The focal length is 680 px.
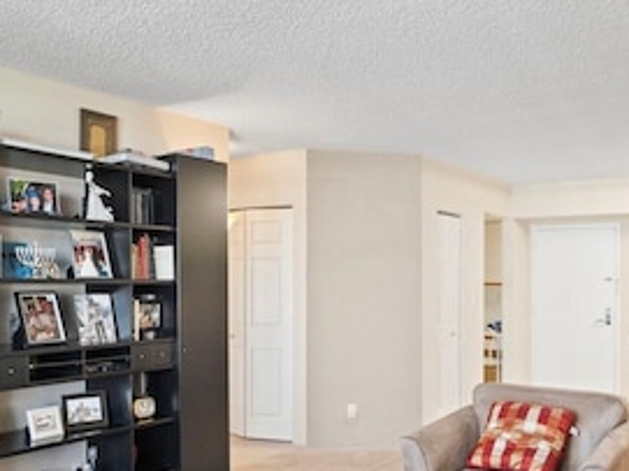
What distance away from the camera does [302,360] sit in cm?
541

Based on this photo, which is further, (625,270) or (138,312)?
(625,270)

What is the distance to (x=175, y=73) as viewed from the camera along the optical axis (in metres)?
3.63

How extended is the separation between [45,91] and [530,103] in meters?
2.79

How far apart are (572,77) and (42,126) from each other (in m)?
2.85

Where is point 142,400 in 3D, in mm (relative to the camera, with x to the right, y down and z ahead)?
(-987, 955, 3893)

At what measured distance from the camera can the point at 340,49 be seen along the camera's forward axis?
323cm

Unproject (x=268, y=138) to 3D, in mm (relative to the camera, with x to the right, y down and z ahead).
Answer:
(-341, -713, 5148)

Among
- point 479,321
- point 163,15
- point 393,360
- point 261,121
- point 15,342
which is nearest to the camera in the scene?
point 163,15

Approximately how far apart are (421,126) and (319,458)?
8.28ft

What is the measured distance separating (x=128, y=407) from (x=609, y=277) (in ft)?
18.8

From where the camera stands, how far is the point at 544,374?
25.7 feet

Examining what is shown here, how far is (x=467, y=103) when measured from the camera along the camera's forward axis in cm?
416

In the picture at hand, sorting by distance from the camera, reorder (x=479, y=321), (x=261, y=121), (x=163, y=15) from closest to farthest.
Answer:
1. (x=163, y=15)
2. (x=261, y=121)
3. (x=479, y=321)

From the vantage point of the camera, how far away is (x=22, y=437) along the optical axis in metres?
3.44

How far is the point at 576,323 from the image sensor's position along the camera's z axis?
25.1ft

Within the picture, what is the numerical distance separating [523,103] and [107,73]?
240 centimetres

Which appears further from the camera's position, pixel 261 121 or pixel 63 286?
pixel 261 121

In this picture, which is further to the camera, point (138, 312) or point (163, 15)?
point (138, 312)

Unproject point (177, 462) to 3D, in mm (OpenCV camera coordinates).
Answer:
(-788, 1318, 3870)

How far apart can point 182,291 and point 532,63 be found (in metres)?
2.28

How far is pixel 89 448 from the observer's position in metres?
3.82

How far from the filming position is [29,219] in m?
3.44
